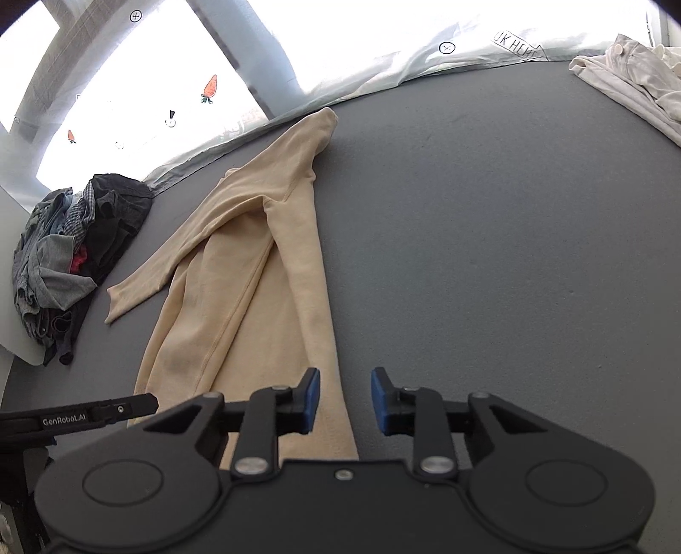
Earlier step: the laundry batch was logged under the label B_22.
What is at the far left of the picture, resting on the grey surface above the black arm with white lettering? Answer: A pile of dark clothes
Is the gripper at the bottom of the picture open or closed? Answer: The gripper is open, with a gap between its blue-tipped fingers.
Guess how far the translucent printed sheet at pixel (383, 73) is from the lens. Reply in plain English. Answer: I'd say 0.439 metres.
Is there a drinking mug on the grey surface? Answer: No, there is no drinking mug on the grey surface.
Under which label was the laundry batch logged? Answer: The laundry batch was logged under the label B_22.
